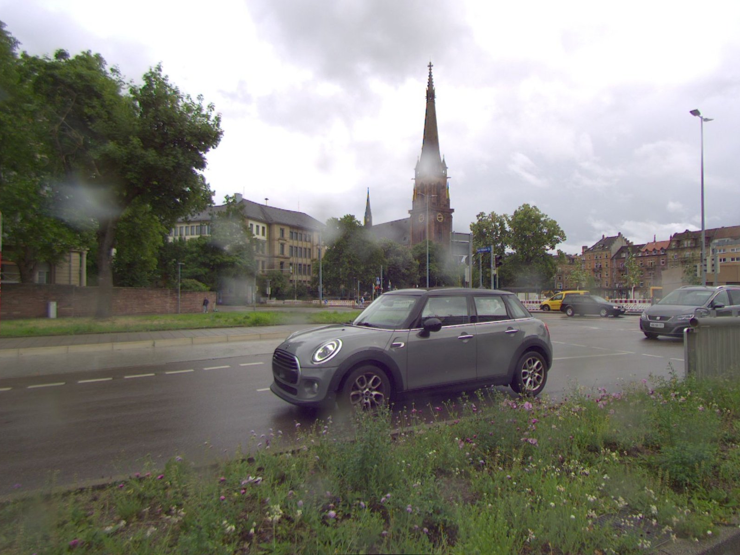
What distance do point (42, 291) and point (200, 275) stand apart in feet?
79.1

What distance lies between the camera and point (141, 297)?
40660 mm

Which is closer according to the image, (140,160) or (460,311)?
(460,311)

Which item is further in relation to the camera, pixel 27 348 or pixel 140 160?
pixel 140 160

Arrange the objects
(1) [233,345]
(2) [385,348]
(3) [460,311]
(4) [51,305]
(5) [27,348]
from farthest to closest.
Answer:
1. (4) [51,305]
2. (1) [233,345]
3. (5) [27,348]
4. (3) [460,311]
5. (2) [385,348]

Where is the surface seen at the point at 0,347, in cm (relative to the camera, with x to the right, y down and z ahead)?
(-904, 165, 1155)

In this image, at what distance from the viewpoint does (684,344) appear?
5594 mm

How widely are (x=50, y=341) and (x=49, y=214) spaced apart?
70.2 feet

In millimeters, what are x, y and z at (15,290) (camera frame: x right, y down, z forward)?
(-23724, 872, 31596)

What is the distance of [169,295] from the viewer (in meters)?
43.9

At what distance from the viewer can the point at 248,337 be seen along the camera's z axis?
14.4 m

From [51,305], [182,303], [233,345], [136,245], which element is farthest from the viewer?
[182,303]

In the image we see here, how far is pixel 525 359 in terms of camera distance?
20.1ft

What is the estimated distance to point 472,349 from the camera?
5.71 metres

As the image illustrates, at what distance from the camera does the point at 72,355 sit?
39.6 ft

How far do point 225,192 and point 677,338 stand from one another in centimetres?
6513

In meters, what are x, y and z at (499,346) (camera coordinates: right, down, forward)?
(1.71, 0.87, 5.92)

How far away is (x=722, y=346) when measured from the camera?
5.84 m

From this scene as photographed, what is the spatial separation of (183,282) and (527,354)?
4713 cm

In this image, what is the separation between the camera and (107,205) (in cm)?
2026

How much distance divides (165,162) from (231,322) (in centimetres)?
637

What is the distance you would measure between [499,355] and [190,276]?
48.2 metres

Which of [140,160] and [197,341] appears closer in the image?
[197,341]
